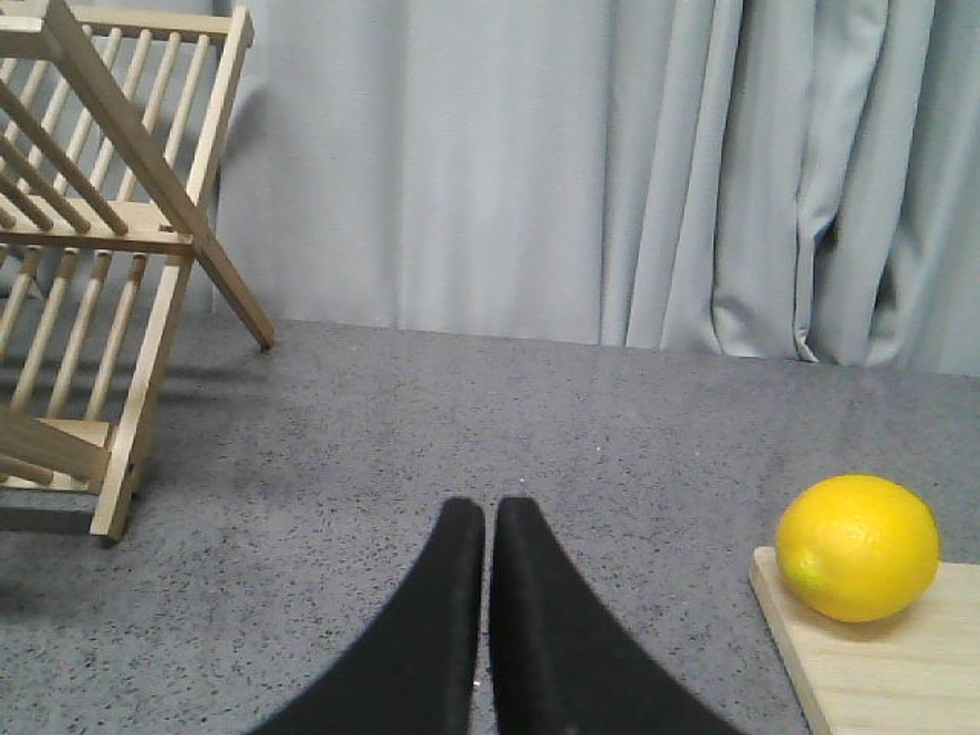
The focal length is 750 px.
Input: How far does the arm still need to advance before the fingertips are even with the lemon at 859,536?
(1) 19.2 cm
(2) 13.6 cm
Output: (1) 19.2 cm
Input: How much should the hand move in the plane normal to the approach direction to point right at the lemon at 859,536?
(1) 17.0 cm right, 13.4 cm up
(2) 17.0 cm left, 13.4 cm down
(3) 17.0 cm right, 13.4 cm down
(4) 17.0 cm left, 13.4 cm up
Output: (3) 17.0 cm right, 13.4 cm down
